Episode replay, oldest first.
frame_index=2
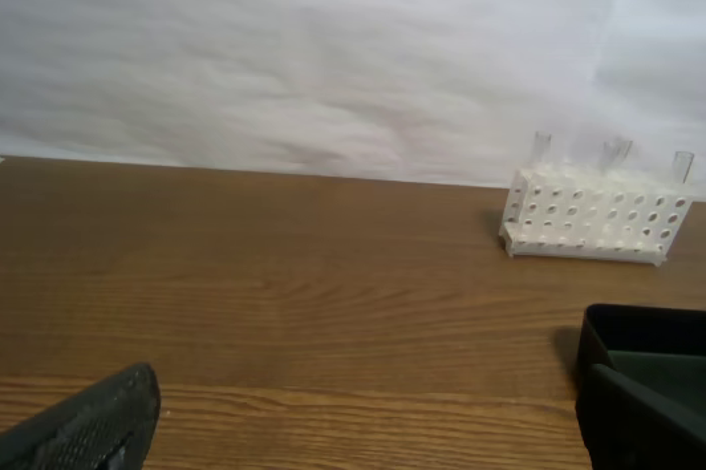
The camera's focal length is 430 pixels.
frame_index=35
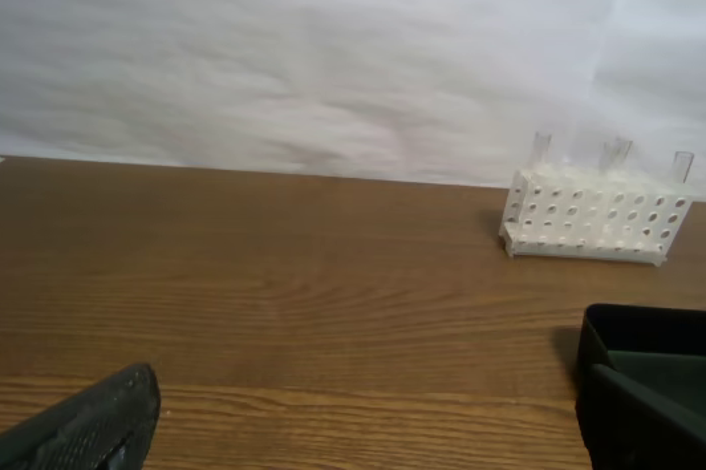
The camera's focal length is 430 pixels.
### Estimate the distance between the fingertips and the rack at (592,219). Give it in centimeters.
43.9cm.

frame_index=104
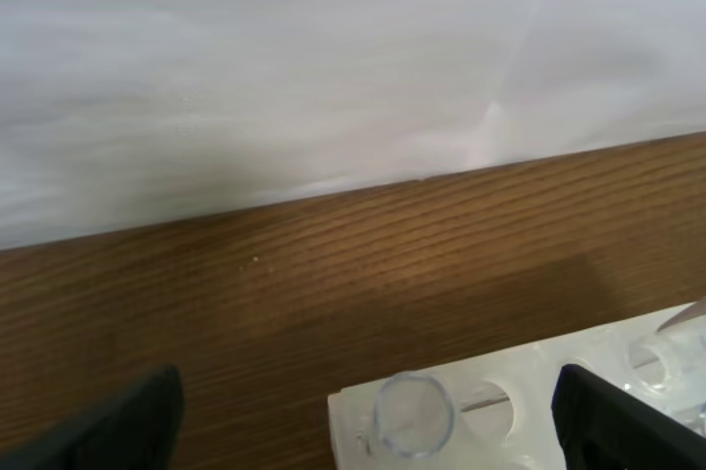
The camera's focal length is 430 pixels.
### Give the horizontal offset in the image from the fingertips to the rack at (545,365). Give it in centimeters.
5.6cm right.

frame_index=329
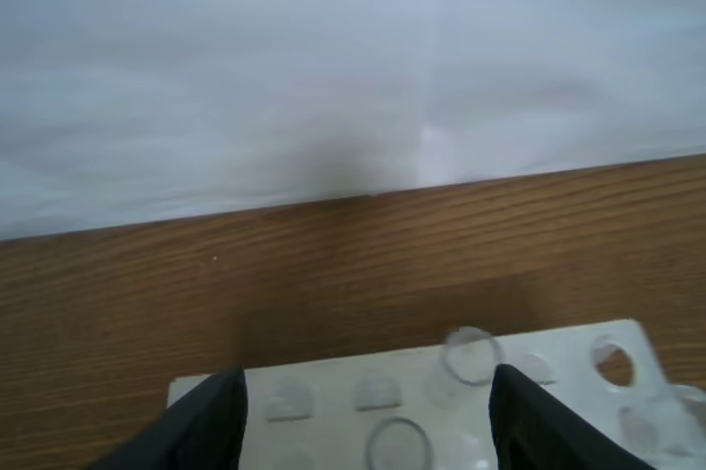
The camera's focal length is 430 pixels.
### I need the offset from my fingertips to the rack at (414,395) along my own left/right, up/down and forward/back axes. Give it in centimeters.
1.6cm right, 4.9cm down, 4.4cm forward.

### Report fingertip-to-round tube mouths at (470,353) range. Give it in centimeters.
7.9cm.

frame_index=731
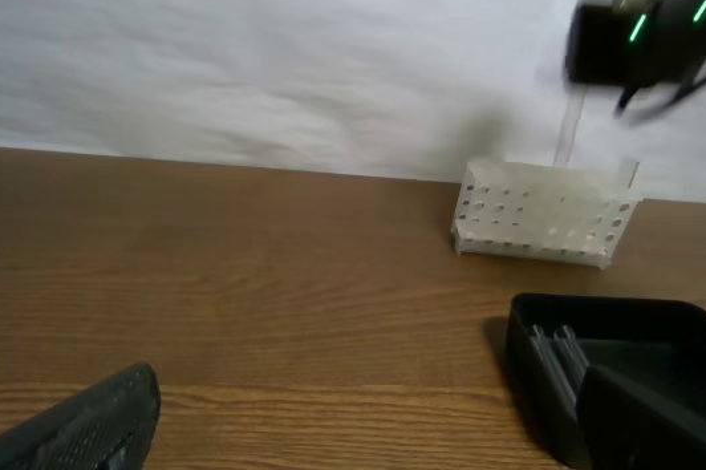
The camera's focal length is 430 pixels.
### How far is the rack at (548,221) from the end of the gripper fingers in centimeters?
44.0cm.

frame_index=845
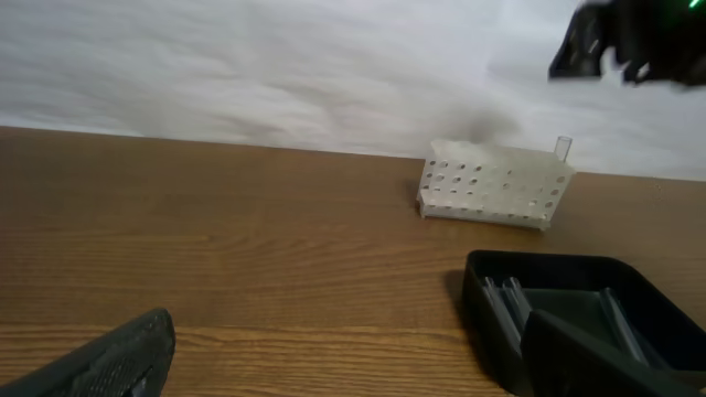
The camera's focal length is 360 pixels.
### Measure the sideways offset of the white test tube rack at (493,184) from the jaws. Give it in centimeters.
18.7cm right.

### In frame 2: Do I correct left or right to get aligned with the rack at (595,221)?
Right.

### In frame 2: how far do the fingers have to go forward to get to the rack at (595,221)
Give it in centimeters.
35.3cm.

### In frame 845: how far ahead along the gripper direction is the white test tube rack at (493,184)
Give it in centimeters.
37.2cm.

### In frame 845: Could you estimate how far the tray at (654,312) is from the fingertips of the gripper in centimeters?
38.5cm.

